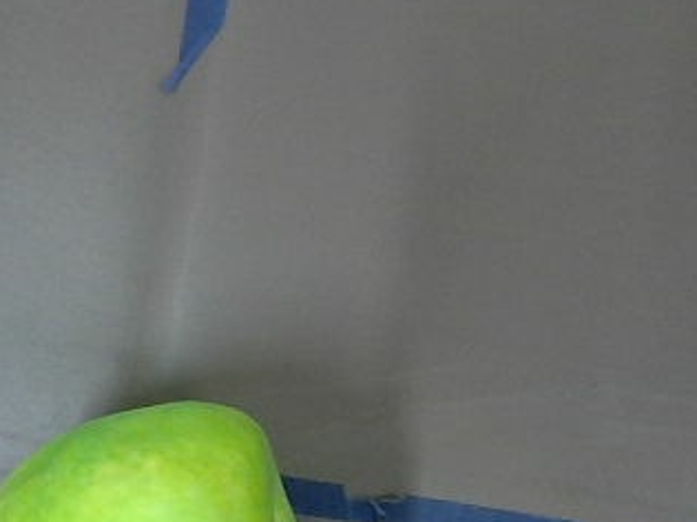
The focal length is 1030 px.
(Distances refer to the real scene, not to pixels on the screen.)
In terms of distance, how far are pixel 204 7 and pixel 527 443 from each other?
13.9 cm

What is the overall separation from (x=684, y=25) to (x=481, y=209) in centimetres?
6.7

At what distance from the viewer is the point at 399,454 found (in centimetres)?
26.9

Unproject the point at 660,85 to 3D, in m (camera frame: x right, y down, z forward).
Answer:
(0.078, -0.044, 0.267)

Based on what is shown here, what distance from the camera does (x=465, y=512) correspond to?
0.888 ft

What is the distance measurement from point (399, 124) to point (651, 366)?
0.297 ft

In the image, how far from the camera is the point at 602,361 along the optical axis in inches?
10.65

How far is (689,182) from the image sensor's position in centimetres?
26.9

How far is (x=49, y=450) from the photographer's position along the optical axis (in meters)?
0.224

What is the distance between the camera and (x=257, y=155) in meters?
0.263

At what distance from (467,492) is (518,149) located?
0.295ft

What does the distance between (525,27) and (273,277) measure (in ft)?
0.291

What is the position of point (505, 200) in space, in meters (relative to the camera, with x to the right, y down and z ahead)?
(0.040, -0.015, 0.267)

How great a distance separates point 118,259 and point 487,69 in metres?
0.105

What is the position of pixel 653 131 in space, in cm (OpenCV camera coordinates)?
(7.7, -3.2, 26.8)

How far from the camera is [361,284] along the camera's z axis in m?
0.266

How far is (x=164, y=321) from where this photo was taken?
26.4 cm

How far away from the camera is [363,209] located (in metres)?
0.265
